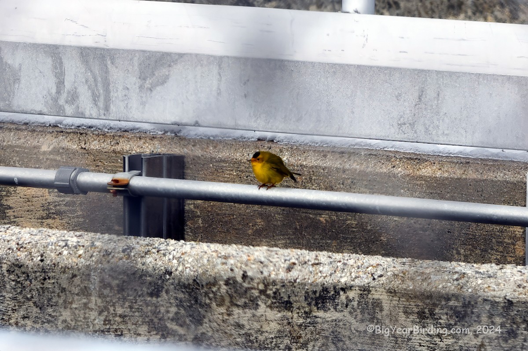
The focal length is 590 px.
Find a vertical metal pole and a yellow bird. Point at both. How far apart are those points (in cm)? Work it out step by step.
Vertical metal pole: pixel (150, 206), depth ≈ 113.8 cm
Yellow bird: pixel (269, 169), depth ≈ 111.5 cm
Offset across the image ≈ 24.0 cm
Depth offset = 113.8 − 111.5 = 2.3 cm
Distance = √(offset across the image² + depth offset²) = √(24.0² + 2.3²) = 24.1 cm
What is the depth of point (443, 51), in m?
1.266
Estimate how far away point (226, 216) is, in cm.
148.3
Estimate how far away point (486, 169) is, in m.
1.341
